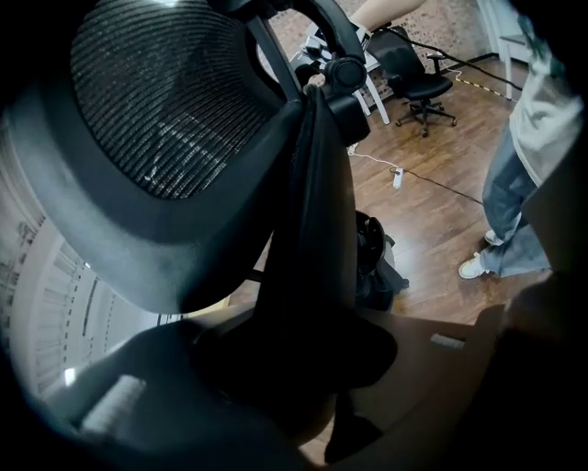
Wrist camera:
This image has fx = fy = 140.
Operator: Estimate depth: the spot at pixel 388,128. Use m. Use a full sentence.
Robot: Seen from the camera, the spot at pixel 388,128 lies at a depth of 1.295 meters.
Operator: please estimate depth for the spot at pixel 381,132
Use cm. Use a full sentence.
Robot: The depth of the spot at pixel 381,132 is 134.8 centimeters.
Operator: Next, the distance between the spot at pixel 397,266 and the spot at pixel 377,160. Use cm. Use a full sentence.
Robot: Between the spot at pixel 397,266 and the spot at pixel 377,160, the distance is 111.5 centimeters.
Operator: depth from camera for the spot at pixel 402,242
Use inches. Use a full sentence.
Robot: The spot at pixel 402,242 lies at roughly 33.4 inches from the camera.
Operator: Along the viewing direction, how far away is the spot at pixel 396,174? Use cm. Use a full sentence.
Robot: The distance between the lens and the spot at pixel 396,174 is 102.9 centimeters.
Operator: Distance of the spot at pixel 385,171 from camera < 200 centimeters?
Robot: yes
